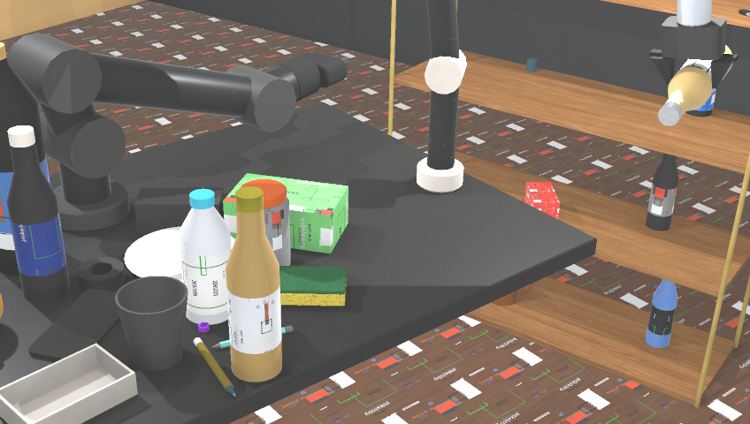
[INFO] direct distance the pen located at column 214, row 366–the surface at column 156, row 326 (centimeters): 9
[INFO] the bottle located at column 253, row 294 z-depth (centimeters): 107
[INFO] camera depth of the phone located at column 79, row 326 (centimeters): 120
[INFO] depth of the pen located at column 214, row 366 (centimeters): 113
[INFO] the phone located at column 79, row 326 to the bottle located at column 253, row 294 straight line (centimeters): 27
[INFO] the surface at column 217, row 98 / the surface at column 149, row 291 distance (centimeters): 45
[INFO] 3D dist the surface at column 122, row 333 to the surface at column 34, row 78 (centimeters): 38
